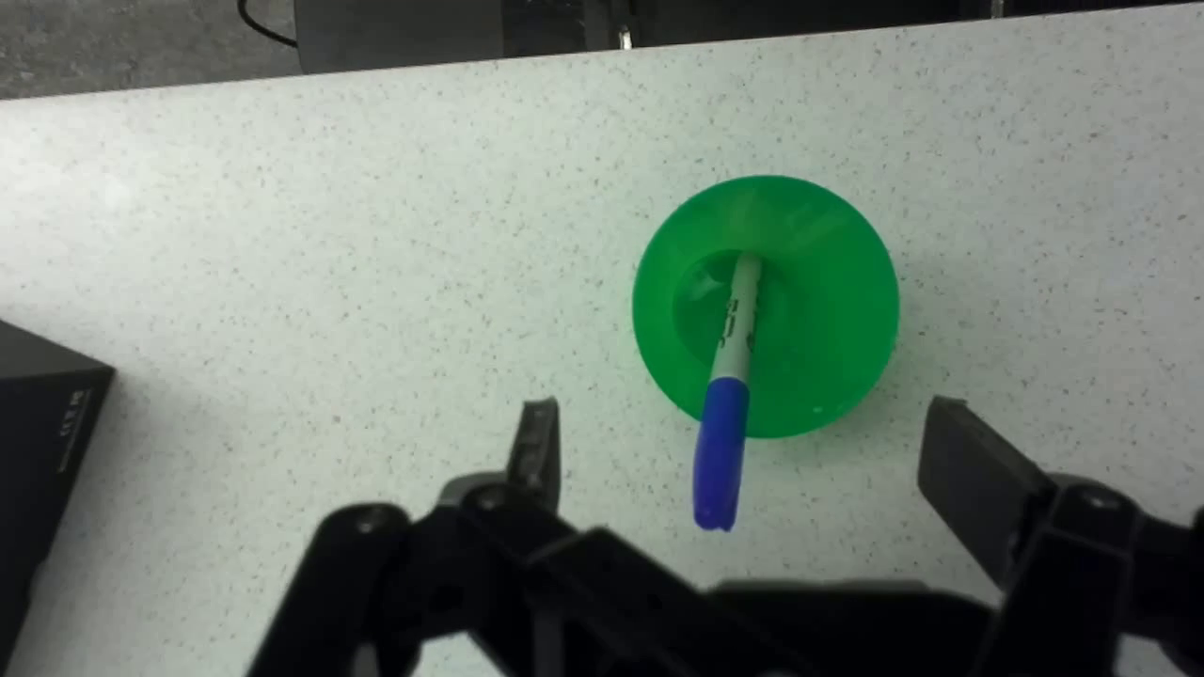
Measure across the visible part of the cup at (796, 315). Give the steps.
True size ~ 7.9 cm
Endpoints: (640, 262), (894, 348)
Size in the image = sqrt((894 - 640)**2 + (348 - 262)**2) = 268 px
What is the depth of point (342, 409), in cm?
29.4
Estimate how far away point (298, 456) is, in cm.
29.6
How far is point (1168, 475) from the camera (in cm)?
27.5
